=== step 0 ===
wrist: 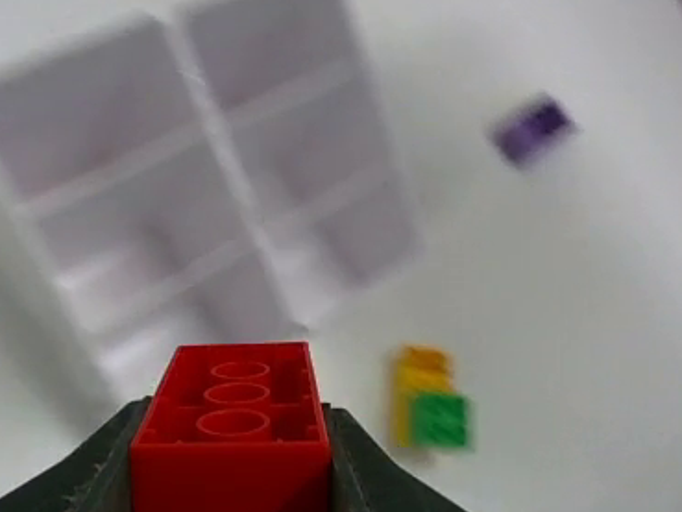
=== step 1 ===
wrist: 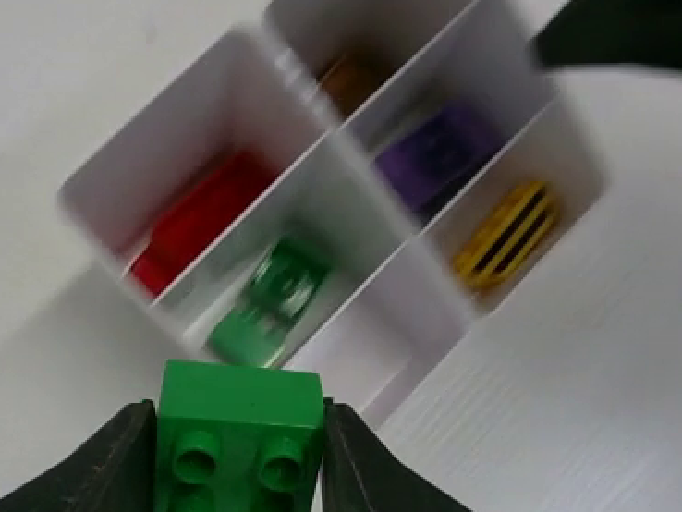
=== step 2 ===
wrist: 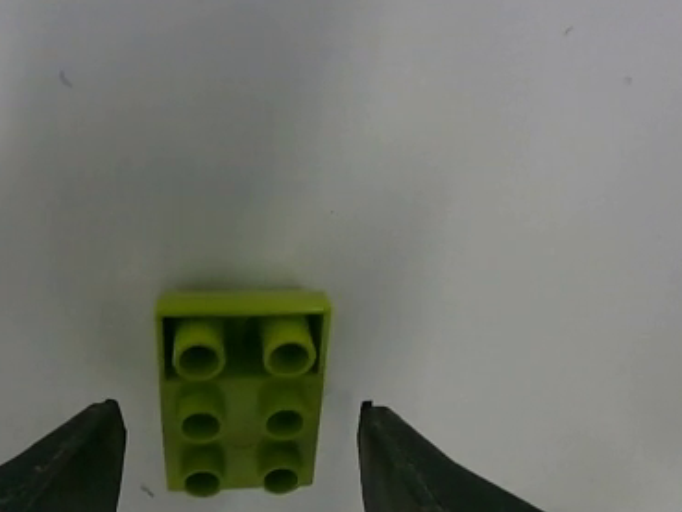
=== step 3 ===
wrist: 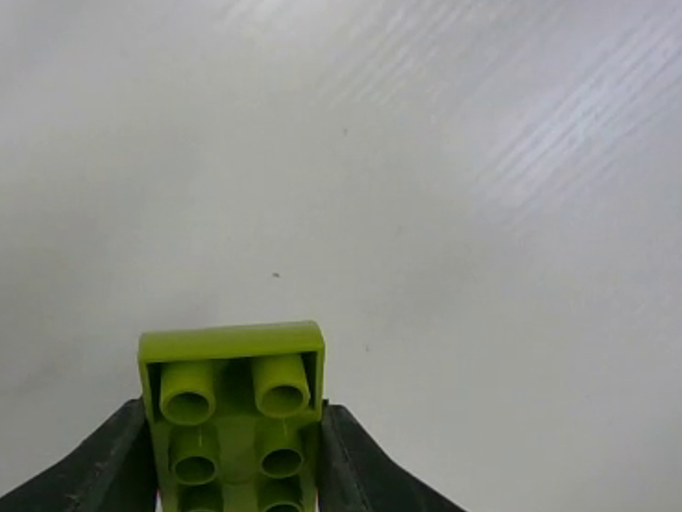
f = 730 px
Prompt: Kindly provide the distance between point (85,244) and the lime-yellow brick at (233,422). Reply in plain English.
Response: Somewhere around 10.6 cm.

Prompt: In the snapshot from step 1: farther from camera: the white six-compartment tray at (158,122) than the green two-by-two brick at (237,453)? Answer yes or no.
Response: yes

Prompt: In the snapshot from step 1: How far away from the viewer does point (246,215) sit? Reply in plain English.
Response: Close to 26.8 cm.

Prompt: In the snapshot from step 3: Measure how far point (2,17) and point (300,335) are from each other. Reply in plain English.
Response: 13.1 cm

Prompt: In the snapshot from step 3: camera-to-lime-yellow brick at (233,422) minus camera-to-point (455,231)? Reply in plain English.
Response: I'd say -10.7 cm.

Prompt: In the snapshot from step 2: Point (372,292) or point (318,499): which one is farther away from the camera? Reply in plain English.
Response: Point (318,499) is the more distant one.

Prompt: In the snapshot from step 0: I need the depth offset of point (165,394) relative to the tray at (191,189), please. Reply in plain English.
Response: Close to -22.2 cm.

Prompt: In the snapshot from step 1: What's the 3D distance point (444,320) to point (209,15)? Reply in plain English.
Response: Approximately 21.5 cm.

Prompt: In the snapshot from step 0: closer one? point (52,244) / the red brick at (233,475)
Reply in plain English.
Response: It's the red brick at (233,475).

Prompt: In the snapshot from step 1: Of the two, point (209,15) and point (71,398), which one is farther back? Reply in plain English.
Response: That's point (209,15).

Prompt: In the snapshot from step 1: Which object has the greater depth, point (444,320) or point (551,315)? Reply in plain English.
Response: Point (551,315) is further.

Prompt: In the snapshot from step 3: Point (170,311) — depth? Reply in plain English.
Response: 22.1 cm.

